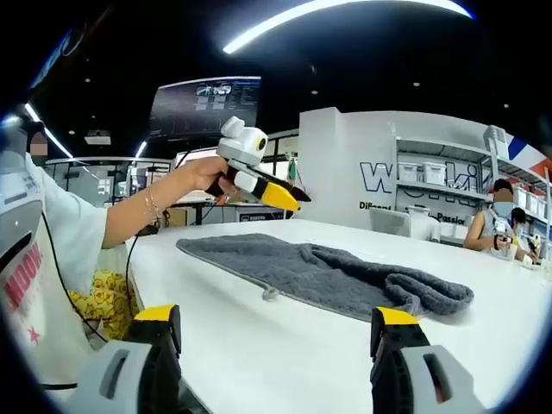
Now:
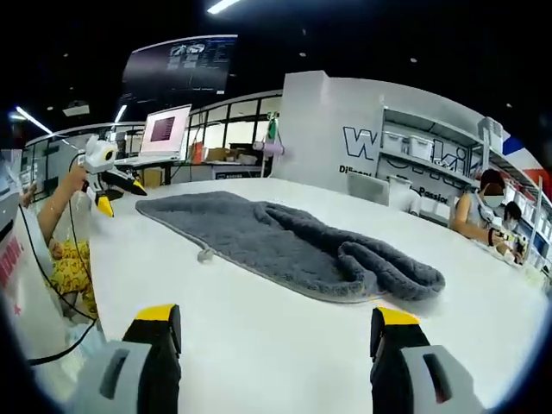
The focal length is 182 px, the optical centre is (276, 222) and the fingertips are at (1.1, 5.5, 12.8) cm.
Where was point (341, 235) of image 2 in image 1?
[385, 268]
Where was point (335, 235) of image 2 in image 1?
[379, 270]
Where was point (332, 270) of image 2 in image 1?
[383, 299]
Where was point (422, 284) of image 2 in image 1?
[456, 299]
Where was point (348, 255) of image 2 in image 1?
[394, 285]
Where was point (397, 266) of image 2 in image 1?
[435, 288]
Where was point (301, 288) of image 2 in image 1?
[363, 316]
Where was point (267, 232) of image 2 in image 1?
[318, 271]
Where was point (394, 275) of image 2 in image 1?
[434, 295]
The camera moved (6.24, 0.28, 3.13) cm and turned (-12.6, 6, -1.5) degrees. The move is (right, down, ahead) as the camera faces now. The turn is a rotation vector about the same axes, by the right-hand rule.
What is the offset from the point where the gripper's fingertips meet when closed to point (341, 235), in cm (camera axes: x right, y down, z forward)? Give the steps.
Match in image 1: (385, 268)
Lens distortion: too large to triangulate
Depth by eye: about 27.5 cm
Right of the camera: about 10.4 cm
Down from the camera: about 2.1 cm
Offset = (right, down, depth) - fingertips = (10.4, 2.1, 27.5) - (1.1, 5.5, 12.8) = (9.3, -3.4, 14.7) cm
Between the fingers? no
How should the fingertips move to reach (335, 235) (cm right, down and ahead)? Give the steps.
Match in image 1: (379, 270)
Lens distortion: too large to triangulate
Depth by eye: about 28.3 cm
Right of the camera: about 9.4 cm
Down from the camera: about 2.2 cm
Offset = (right, down, depth) - fingertips = (9.4, 2.2, 28.3) - (1.1, 5.5, 12.8) = (8.3, -3.3, 15.5) cm
Between the fingers? no
